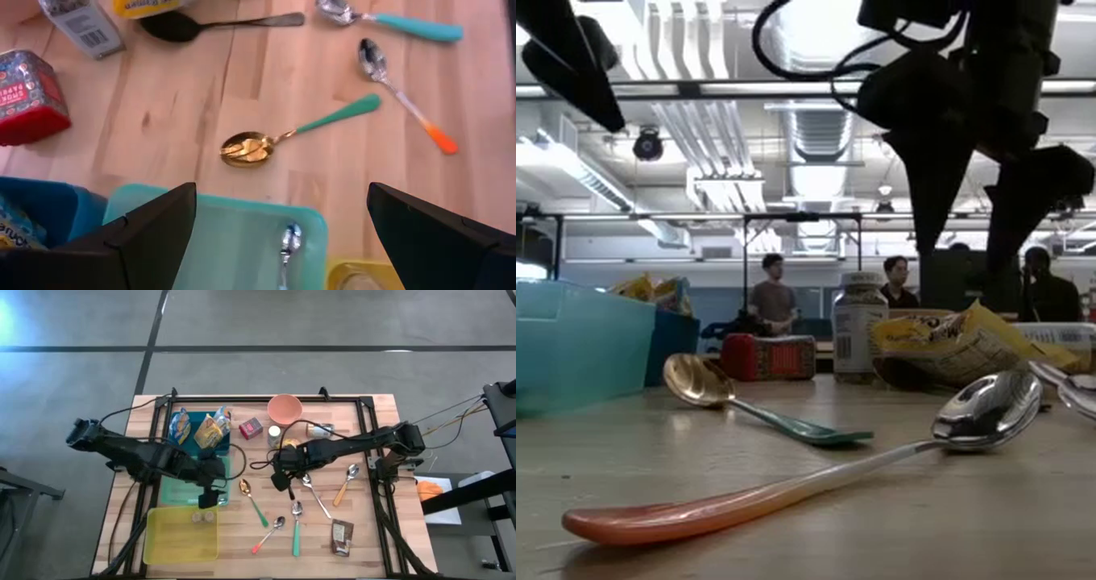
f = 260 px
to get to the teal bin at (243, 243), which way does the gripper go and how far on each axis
1.1 inches to the left, then 5.2 inches down, then 4.9 inches forward.
